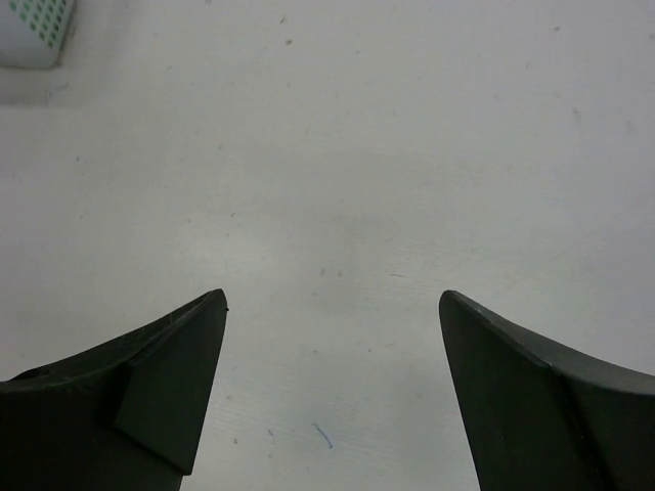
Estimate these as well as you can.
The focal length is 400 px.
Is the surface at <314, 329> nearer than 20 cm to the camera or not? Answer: no
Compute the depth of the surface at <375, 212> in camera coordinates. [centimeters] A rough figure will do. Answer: 35 cm, roughly.
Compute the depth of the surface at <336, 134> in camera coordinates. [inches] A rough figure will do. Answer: Depth: 15 in.
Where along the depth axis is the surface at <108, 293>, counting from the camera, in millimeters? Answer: 378 mm.
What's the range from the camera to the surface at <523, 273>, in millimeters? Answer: It's about 323 mm away.
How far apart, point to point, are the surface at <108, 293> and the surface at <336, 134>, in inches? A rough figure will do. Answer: My estimate is 10 in.
